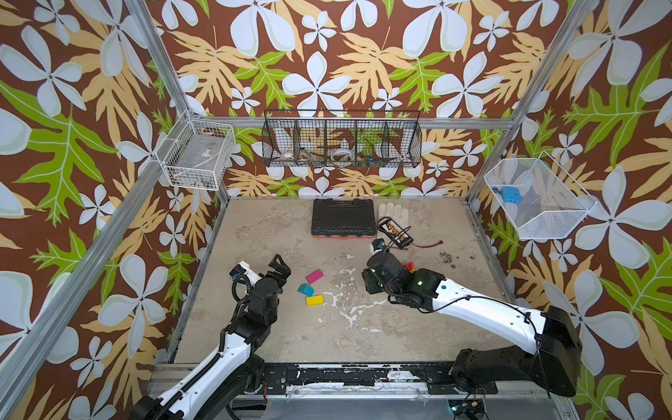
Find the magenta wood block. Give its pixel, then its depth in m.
(317, 275), 0.970 m
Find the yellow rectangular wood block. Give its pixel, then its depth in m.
(310, 300), 0.907 m
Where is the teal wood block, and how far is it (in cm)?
(306, 289), 91.4 cm
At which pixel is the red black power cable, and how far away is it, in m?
(440, 241), 1.070 m
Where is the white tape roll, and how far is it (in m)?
(341, 154), 1.006 m
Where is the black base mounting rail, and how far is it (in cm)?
(273, 379), 75.5 cm
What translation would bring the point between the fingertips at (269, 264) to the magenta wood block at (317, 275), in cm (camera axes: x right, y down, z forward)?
14.6, 6.4, 14.3
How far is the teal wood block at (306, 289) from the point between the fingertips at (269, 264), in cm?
17.3
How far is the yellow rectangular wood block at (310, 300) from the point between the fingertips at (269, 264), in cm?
20.6
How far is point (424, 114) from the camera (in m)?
0.935
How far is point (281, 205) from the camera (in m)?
1.211
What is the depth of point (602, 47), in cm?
65.1
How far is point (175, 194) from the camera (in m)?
0.879
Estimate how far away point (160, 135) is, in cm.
80.2
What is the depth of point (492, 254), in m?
1.091
